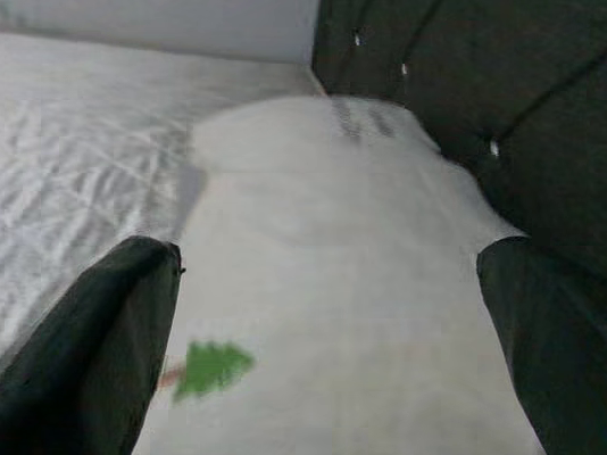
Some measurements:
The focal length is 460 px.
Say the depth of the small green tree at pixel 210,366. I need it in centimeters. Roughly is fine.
26
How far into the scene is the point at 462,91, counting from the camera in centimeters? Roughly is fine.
54
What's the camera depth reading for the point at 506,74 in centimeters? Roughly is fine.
46
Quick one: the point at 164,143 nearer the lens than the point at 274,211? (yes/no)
no
